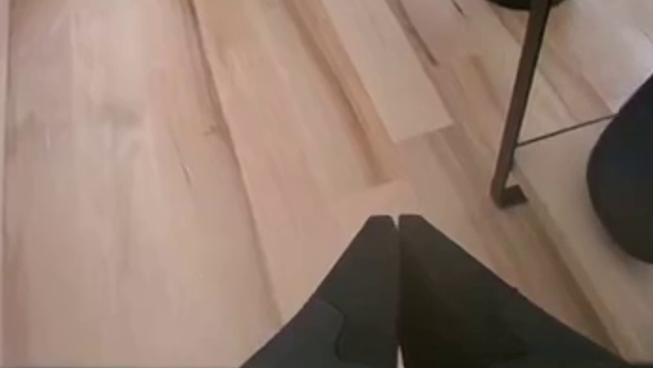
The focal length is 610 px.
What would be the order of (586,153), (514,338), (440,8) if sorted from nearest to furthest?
(514,338) < (586,153) < (440,8)

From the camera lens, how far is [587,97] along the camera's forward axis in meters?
0.387

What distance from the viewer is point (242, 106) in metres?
0.401

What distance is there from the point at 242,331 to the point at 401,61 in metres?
0.208

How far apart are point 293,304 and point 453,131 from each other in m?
0.146

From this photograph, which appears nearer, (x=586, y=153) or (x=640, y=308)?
(x=640, y=308)

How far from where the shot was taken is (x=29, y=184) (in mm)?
377

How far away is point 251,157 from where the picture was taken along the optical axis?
37.7 cm

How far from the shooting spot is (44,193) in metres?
0.372

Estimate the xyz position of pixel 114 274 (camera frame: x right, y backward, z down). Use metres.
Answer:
(-0.114, -0.339, 0.048)

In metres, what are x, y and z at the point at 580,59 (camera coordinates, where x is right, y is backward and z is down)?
(0.172, -0.407, -0.085)

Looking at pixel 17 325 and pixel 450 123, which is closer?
pixel 17 325

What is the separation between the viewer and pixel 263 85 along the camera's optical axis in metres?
0.409

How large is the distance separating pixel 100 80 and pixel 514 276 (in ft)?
0.974

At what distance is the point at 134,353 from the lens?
1.030 feet

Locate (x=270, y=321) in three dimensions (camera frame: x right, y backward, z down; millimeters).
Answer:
(-28, -318, 69)

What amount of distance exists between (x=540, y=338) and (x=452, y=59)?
368 mm

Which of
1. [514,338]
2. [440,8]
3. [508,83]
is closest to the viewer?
[514,338]

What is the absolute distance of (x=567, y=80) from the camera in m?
0.396

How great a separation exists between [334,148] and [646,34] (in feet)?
0.777

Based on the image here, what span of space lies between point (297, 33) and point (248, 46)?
37 mm

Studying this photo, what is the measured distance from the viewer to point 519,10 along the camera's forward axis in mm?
437
